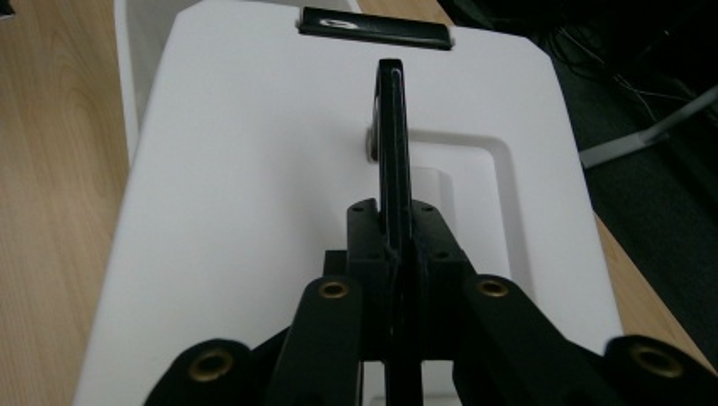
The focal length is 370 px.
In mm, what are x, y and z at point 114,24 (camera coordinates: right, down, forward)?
(-273, -200, 409)

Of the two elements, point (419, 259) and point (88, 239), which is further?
point (88, 239)

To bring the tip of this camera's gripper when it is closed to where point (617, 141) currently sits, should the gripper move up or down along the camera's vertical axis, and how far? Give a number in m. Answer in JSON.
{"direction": "up", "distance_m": 0.237}

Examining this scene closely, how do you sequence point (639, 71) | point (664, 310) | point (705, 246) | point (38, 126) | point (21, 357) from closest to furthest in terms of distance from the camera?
point (21, 357) → point (38, 126) → point (664, 310) → point (705, 246) → point (639, 71)

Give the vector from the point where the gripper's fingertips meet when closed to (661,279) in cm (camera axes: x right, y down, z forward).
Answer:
(97.5, 24.5, 107.4)

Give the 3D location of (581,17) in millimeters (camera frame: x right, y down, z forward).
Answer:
(986, -818, 1612)

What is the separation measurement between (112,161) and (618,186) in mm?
1519

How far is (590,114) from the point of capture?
1456mm

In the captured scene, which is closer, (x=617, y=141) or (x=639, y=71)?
(x=617, y=141)

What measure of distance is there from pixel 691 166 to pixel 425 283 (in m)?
1.88

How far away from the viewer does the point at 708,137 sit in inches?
59.94

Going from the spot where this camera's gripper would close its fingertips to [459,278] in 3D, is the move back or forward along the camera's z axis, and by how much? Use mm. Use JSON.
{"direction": "back", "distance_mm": 37}

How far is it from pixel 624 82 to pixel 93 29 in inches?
72.95

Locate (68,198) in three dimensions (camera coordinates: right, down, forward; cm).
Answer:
(-25.6, -0.3, 32.2)

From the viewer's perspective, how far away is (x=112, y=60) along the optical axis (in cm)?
38.9

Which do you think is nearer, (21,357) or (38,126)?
(21,357)

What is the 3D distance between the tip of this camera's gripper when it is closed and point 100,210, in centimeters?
31.7

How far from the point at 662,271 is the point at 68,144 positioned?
1.56 meters

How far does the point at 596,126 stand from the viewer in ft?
4.70

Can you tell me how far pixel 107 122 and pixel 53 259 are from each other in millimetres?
139

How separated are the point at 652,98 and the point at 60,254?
6.659 ft

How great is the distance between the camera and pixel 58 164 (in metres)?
0.33

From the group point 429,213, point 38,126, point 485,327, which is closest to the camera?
point 485,327

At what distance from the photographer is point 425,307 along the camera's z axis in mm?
76

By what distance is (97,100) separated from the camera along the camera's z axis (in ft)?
1.20

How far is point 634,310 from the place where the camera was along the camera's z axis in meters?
0.39

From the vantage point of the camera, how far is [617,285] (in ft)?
1.30
